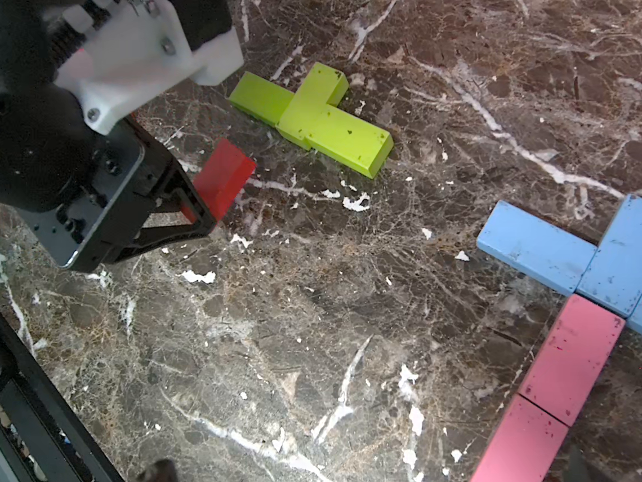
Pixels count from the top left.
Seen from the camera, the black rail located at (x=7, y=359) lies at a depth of 35.6 centimetres.
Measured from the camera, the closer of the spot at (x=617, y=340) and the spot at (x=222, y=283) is the spot at (x=617, y=340).
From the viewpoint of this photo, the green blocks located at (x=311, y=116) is 29.9 centimetres away.
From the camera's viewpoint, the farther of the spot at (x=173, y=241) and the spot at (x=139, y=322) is the spot at (x=139, y=322).
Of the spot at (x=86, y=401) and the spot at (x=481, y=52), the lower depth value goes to the spot at (x=481, y=52).
